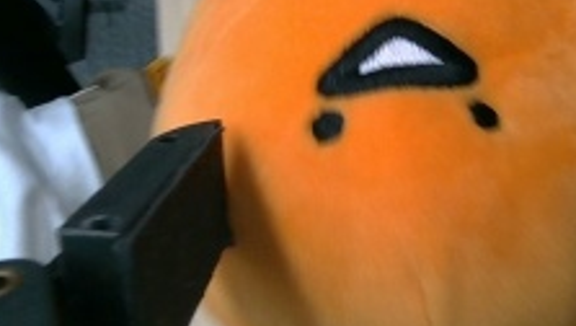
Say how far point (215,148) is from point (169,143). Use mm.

7 millimetres

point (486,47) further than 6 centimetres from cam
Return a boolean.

true

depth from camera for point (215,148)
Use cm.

9.3 centimetres

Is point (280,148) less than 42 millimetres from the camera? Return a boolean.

false

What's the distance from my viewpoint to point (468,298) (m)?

0.104 metres

